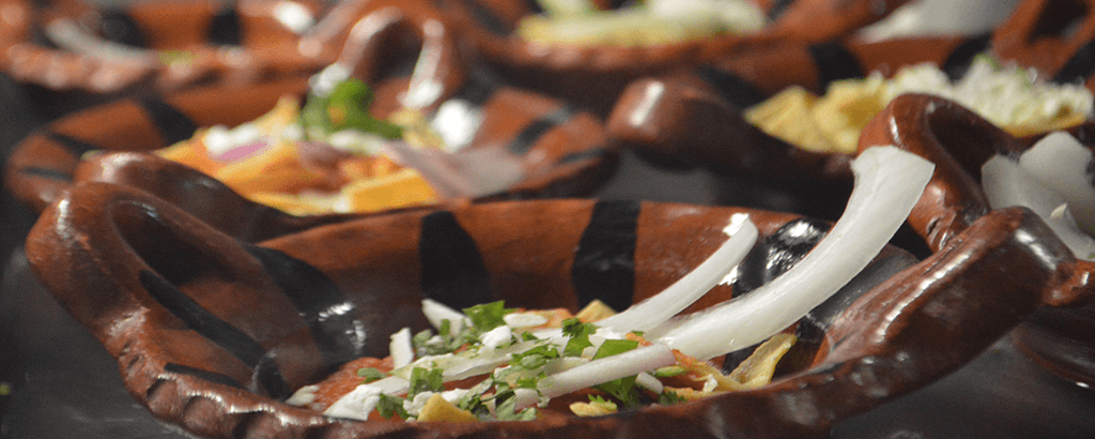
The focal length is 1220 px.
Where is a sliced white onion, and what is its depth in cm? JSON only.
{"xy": [820, 265], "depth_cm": 21.1}
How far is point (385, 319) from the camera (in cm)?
24.3
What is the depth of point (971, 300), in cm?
18.0
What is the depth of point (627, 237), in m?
0.249
